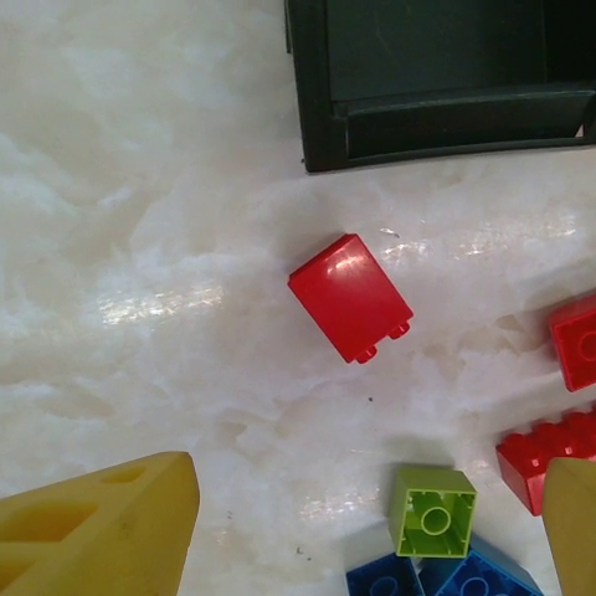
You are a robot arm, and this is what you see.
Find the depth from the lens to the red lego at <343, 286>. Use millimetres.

Looks like 181 millimetres.

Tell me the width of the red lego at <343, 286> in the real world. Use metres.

Something like 0.03 metres.

